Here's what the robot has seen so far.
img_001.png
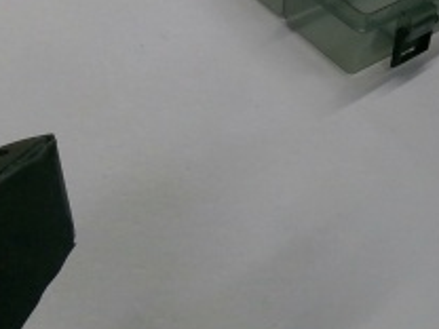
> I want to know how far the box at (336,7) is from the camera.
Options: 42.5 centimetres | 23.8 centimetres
23.8 centimetres
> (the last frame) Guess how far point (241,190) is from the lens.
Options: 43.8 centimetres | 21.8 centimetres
21.8 centimetres
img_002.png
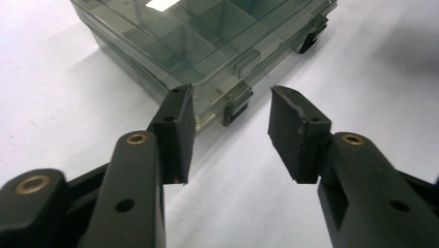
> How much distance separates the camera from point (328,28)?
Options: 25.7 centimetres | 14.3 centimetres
25.7 centimetres
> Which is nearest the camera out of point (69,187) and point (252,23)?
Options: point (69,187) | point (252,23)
point (69,187)
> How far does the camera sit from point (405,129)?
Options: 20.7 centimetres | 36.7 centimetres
20.7 centimetres
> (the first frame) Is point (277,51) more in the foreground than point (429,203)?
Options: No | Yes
No
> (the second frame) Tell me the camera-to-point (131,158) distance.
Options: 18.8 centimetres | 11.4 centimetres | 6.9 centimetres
6.9 centimetres
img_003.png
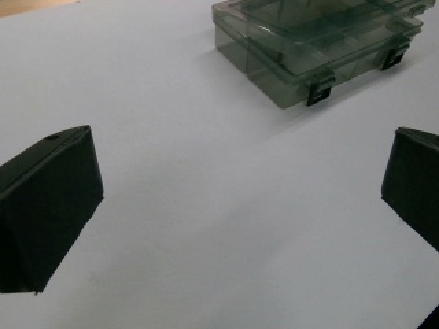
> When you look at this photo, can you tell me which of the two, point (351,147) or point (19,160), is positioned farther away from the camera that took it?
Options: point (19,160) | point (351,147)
point (351,147)
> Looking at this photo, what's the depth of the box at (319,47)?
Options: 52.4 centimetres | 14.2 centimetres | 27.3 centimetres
27.3 centimetres
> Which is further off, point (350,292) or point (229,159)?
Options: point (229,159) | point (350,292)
point (229,159)
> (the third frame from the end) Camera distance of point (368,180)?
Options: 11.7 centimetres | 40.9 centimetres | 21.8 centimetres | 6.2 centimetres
21.8 centimetres
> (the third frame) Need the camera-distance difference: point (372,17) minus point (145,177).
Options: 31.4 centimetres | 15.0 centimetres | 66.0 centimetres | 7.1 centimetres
7.1 centimetres
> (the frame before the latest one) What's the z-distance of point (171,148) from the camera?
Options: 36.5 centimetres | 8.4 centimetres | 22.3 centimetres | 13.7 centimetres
8.4 centimetres
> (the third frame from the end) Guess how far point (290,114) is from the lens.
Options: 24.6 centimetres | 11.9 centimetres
24.6 centimetres
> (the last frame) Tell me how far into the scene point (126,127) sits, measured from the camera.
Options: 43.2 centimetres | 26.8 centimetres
26.8 centimetres
